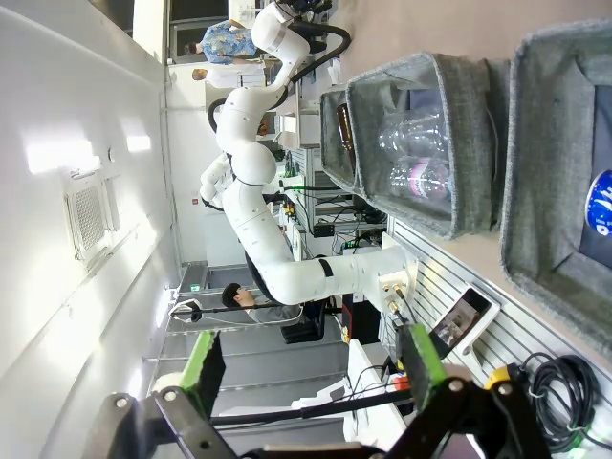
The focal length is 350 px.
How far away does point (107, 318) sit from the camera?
278.8 centimetres

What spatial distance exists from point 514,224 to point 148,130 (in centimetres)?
505.6

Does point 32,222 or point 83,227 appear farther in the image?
point 83,227

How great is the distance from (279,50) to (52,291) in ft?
7.34

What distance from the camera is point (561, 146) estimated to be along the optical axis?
0.26 meters

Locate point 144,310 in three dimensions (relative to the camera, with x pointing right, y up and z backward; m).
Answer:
(-2.008, -0.938, -3.893)

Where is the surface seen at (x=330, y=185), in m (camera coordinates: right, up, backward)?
(0.164, 0.329, -2.279)

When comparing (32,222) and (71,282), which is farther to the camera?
(71,282)

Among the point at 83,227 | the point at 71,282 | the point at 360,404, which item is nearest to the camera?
the point at 360,404

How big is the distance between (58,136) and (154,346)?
2.87m

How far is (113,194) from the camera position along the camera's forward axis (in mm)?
3060

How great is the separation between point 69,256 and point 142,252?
172.4cm

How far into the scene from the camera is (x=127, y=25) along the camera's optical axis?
13.883 ft

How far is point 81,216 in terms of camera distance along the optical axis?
2.48 meters

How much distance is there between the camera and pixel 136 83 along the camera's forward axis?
3.84 metres

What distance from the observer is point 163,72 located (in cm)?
492.4

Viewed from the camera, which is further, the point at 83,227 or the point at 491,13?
the point at 83,227

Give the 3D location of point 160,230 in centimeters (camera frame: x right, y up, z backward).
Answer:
(-217.2, 6.3, -480.9)

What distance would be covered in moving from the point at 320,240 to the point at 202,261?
13.405ft

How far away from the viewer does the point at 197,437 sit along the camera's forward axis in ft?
0.26

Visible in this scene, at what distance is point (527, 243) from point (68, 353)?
2752mm

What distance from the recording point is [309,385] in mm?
4134

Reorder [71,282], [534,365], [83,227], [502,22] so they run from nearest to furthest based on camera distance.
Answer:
[502,22] < [534,365] < [71,282] < [83,227]
